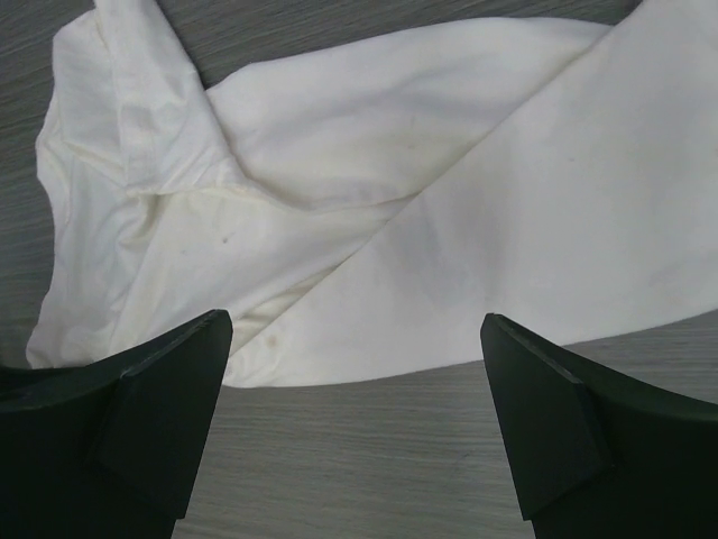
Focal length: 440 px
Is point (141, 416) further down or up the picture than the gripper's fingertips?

down

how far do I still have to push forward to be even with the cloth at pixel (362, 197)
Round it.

15 centimeters

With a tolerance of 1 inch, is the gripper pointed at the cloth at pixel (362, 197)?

no

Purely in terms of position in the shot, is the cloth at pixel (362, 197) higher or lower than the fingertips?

higher

